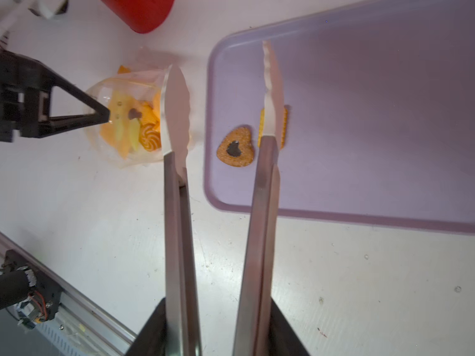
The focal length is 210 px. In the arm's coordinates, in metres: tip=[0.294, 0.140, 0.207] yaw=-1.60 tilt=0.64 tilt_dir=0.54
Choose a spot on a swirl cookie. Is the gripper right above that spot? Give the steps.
Swirl cookie: pixel (150, 138)
Going straight down, the gripper lands at: (221, 308)
Gap right in the image ≈ -0.196 m
Gap up in the image ≈ 0.140 m
Image right, in the arm's axes = (cos(yaw), sin(yaw)) = (cos(-1.60), sin(-1.60)) = (-0.029, -1.000)
Image up, in the arm's axes = (-sin(yaw), cos(yaw)) = (1.000, -0.029)
Move = gap right × image right + gap up × image up = -0.196 × (-0.029, -1.000) + 0.140 × (1.000, -0.029) = (0.146, 0.192) m
Goal = tip + move = (0.294, 0.140) + (0.146, 0.192) = (0.440, 0.332) m
Distance to move = √(0.146² + 0.192²) = 0.241 m
Lined up (within 0.02 m)? 0.241 ≥ 0.02, so no
